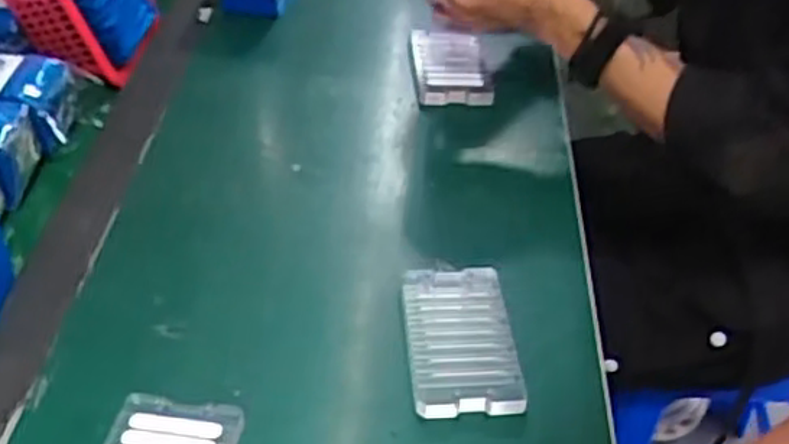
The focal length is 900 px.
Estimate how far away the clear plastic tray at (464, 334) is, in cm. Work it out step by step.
Edge pixels: (465, 268), (465, 414)
Real size ≈ 9.7 cm
Size in pixels = 414 − 268 = 146 px
Distance from the camera = focal length × real size / size in pixels = 900 × 9.7 / 146 = 59.8 cm
